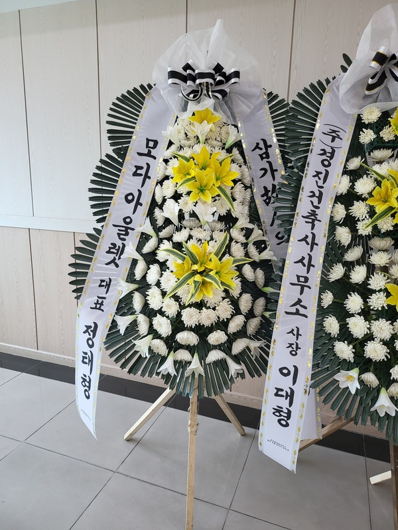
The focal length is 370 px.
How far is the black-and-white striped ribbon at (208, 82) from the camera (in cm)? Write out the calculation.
Opposite edges: (167, 81), (239, 81)
Physical span: about 29.3 cm
Apparent span = 239 - 167 = 72 px
Depth = focal length * physical span / apparent span = 370 * 29.3 / 72 = 150.6 cm
